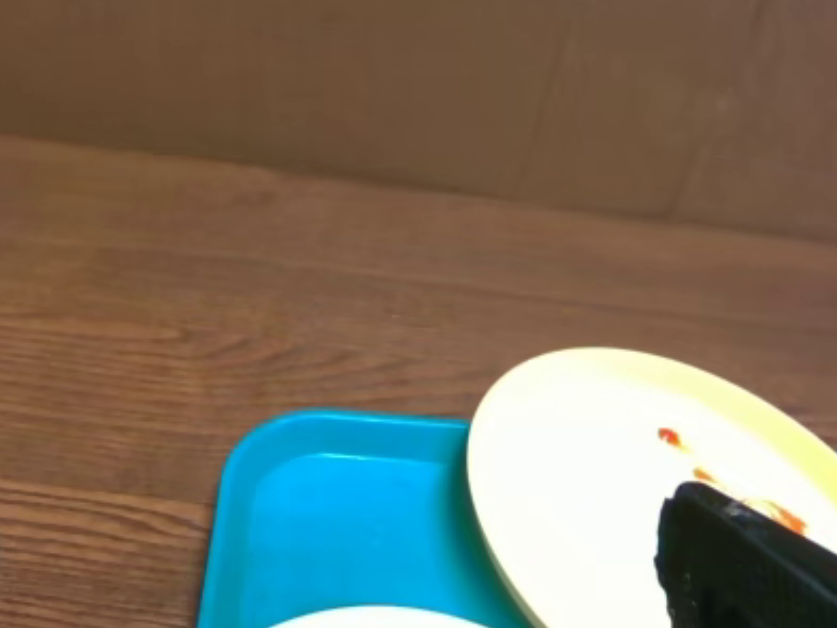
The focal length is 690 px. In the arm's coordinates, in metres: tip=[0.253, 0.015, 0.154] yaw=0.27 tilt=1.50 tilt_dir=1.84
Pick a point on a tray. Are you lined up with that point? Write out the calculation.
Tray: pixel (346, 518)
Spot straight below the gripper: below the image
Gap right in the image ≈ 0.030 m
Gap up in the image ≈ 0.137 m
Image right, in the arm's axes = (cos(yaw), sin(yaw)) = (cos(0.27), sin(0.27)) = (0.964, 0.267)
Image up, in the arm's axes = (-sin(yaw), cos(yaw)) = (-0.267, 0.964)
Move = gap right × image right + gap up × image up = 0.030 × (0.964, 0.267) + 0.137 × (-0.267, 0.964) = (-0.008, 0.140) m
Target = tip + move = (0.253, 0.015) + (-0.008, 0.140) = (0.245, 0.155) m
Length of the move = √((-0.008)² + 0.140²) = 0.140 m
Lined up (within 0.02 m)? 0.140 ≥ 0.02, so no
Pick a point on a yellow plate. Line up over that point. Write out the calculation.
Yellow plate: pixel (605, 424)
Spot straight below the gripper: below the image
Gap right in the image ≈ 0.156 m
Gap up in the image ≈ 0.190 m
Image right, in the arm's axes = (cos(yaw), sin(yaw)) = (cos(0.27), sin(0.27)) = (0.964, 0.267)
Image up, in the arm's axes = (-sin(yaw), cos(yaw)) = (-0.267, 0.964)
Move = gap right × image right + gap up × image up = 0.156 × (0.964, 0.267) + 0.190 × (-0.267, 0.964) = (0.100, 0.225) m
Target = tip + move = (0.253, 0.015) + (0.100, 0.225) = (0.353, 0.240) m
Length of the move = √(0.100² + 0.225²) = 0.246 m
Lined up already (within 0.02 m)? 0.246 ≥ 0.02, so no
